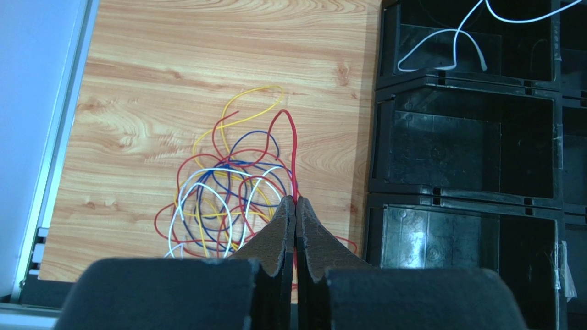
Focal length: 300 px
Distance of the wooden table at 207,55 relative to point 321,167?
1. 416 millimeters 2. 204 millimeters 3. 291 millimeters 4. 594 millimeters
2
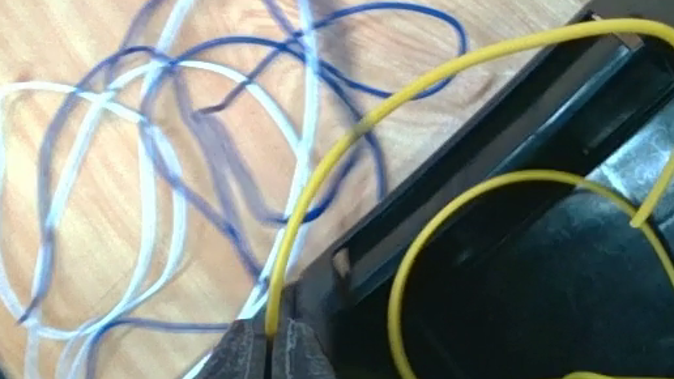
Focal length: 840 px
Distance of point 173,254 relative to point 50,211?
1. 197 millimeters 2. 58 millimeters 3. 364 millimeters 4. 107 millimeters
2
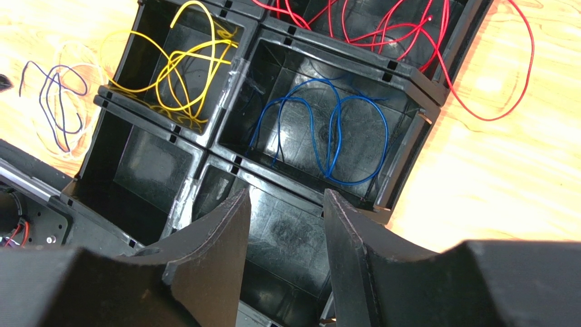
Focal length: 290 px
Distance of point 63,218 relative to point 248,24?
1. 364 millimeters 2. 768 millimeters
1
